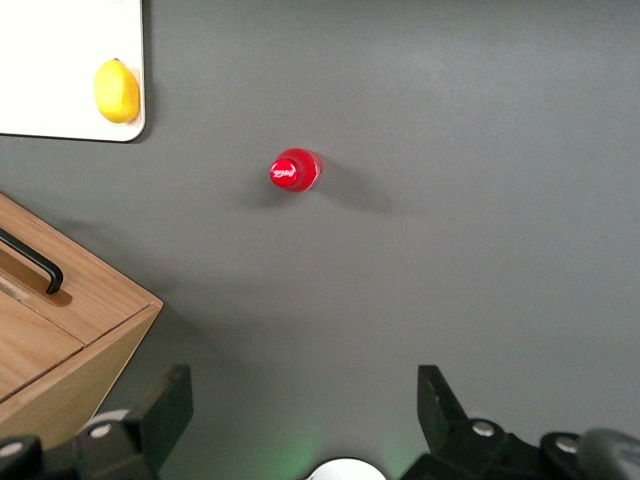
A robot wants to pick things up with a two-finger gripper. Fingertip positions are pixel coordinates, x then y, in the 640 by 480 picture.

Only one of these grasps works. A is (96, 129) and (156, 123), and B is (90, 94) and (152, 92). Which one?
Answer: B

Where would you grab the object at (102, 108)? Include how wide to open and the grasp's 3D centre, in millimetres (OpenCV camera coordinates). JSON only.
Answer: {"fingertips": [[91, 97], [152, 91]], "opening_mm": 90, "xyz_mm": [-286, -206, 538]}

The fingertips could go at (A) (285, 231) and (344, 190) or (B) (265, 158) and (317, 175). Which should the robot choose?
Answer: B

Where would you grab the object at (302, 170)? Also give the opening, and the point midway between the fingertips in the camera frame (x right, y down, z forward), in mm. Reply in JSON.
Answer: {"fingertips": [[288, 146], [299, 197]], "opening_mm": 54, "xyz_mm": [-32, -72, 405]}

